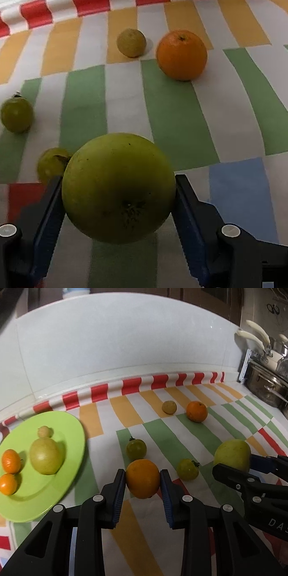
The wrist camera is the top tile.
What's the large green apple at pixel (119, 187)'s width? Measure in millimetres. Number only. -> 46
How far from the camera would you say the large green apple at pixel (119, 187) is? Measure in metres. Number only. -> 0.092
